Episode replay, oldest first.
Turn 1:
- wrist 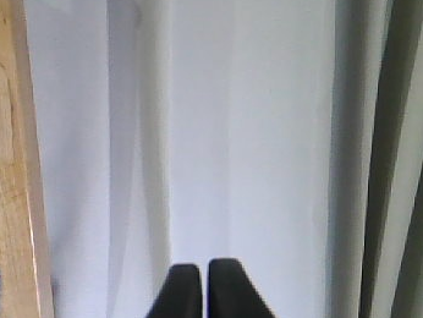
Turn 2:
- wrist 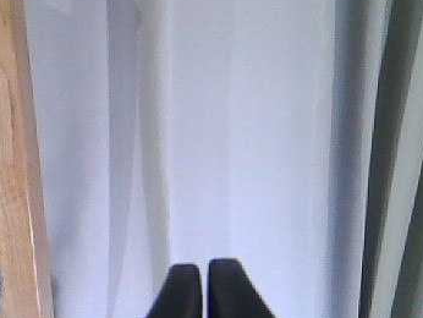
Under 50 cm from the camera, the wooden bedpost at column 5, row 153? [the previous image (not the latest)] No
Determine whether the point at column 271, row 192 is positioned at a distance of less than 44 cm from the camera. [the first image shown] No
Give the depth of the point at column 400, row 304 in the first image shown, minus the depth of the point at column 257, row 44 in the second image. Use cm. 28.9 cm
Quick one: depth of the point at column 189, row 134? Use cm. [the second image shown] About 79.4 cm
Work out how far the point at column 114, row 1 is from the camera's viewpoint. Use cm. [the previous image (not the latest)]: About 78.6 cm
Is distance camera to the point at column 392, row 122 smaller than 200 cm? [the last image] Yes
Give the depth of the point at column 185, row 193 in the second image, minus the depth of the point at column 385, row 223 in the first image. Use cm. -16.5 cm
